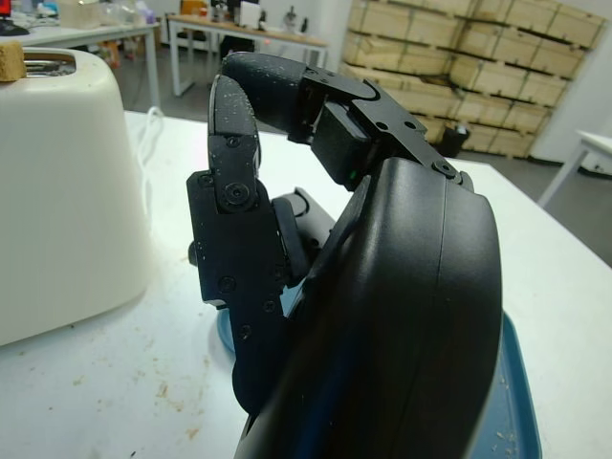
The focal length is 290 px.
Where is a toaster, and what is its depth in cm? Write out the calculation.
Position in the image: (75, 244)
Endpoints: (75, 51), (75, 320)
Size in the image = 320 − 51 = 269 px
Actual size ≈ 17.8 cm
Distance = focal length × actual size ÷ size in the image = 290 × 17.8 ÷ 269 = 19.2 cm
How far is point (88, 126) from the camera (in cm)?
15.1
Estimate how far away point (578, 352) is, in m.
0.28
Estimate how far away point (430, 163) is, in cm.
9.1
